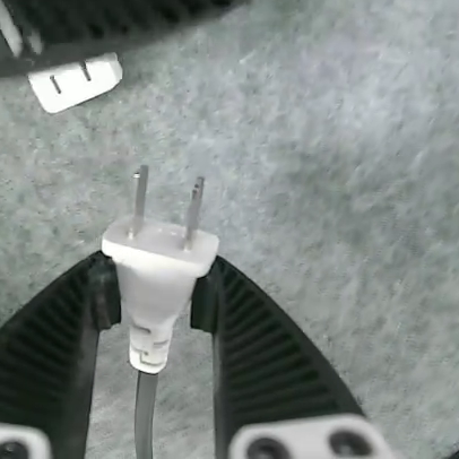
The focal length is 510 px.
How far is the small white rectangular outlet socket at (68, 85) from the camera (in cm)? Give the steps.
True size ≈ 3.3 cm
Endpoints: (35, 94), (122, 73)
Apparent size = sqrt((122 - 35)^2 + (94 - 73)^2) = 89 px
Distance = focal length * true size / apparent size = 510 * 3.3 / 89 = 18.9 cm
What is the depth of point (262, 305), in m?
0.11
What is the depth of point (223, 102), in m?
0.21
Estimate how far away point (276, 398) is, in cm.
8.6
